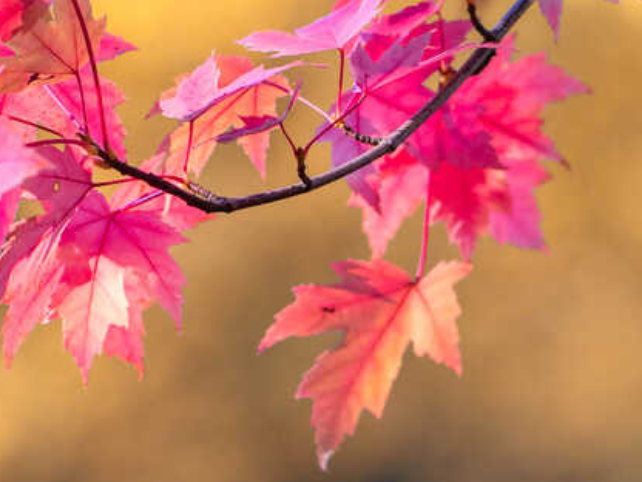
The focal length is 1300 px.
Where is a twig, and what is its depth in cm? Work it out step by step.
Location: (337, 169)
Edge pixels: (185, 203), (531, 2)
Span in the image = √((531 − 185)² + (203 − 2)²) = 400 px
Physical span ≈ 10.0 cm
Distance = focal length × physical span / span in the image = 1300 × 10.0 / 400 = 32.5 cm
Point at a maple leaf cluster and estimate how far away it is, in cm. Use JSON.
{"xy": [145, 207], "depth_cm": 38.5}
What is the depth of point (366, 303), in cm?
45.7
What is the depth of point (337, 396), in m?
0.443
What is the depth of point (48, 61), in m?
0.353
